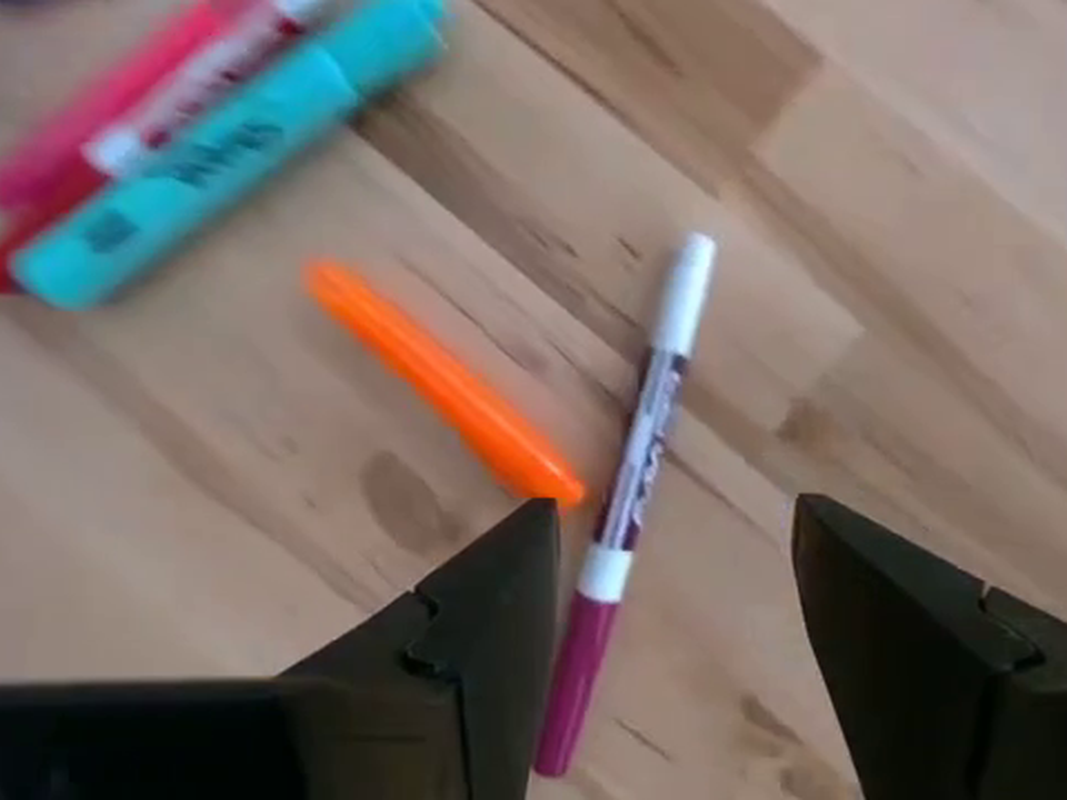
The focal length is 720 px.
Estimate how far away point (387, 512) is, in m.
0.187
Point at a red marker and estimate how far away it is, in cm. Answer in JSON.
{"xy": [50, 216], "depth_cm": 18.5}
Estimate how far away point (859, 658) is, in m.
0.083
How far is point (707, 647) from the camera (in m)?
0.182
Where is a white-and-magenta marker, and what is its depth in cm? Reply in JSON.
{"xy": [636, 501], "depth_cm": 17.5}
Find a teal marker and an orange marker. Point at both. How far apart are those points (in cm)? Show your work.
Teal marker: at (225, 152), depth ≈ 17.2 cm
Orange marker: at (443, 381), depth ≈ 17.9 cm
Difference in the image plane ≈ 7.5 cm
Depth difference = 17.9 - 17.2 = 0.7 cm
Straight-line distance = sqrt(difference in the image plane^2 + depth difference^2) = sqrt(7.5^2 + 0.7^2) = 7.5 cm
